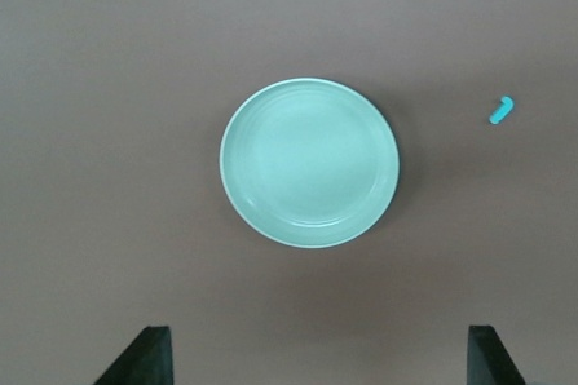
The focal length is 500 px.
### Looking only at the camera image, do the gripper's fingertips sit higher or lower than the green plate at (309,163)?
lower

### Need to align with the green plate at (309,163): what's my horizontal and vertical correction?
left by 4.0 cm and up by 0.8 cm

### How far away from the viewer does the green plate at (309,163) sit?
~57.3 cm

